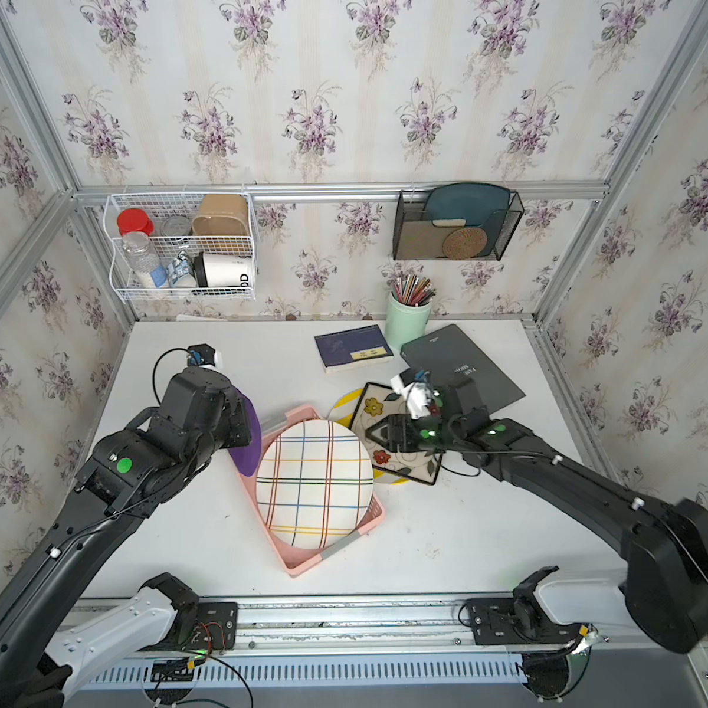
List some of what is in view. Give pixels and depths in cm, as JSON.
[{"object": "round cork coaster", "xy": [462, 243], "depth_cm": 99.6}]
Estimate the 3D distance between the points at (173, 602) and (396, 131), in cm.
95.1
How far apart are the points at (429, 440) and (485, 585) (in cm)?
33.8
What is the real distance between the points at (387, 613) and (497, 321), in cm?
82.8
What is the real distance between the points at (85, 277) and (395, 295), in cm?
76.8
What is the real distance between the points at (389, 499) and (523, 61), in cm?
88.8
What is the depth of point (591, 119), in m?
0.878
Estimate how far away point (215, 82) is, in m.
0.831
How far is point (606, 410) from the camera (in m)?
1.024
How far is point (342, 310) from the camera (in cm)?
126.4
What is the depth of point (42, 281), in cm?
89.7
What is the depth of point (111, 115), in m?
0.862
